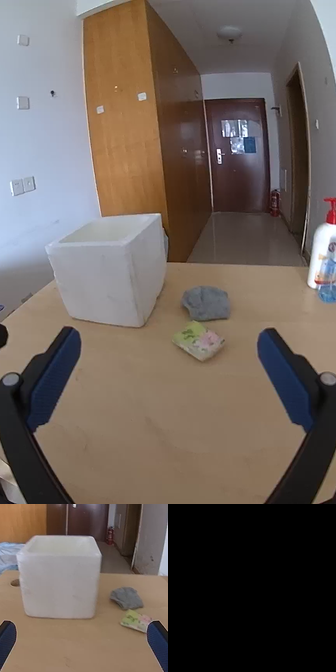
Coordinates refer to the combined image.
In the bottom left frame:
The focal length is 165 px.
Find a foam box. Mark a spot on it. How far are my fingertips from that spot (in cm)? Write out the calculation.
Where the fingertips would meet: at (80, 618), depth ≈ 13.1 cm
Foam box: at (60, 576), depth ≈ 33.4 cm
Forward = object depth - fingertip depth = 33.4 - 13.1 = 20.3 cm
Right of the fingertips ≈ -4.2 cm
Down from the fingertips ≈ -3.2 cm
Distance = sqrt(forward^2 + right^2 + down^2) = sqrt(20.3^2 + (-4.2)^2 + (-3.2)^2) = 21.0 cm
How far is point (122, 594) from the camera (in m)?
0.45
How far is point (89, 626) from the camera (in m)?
0.37
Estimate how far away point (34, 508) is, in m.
1.54
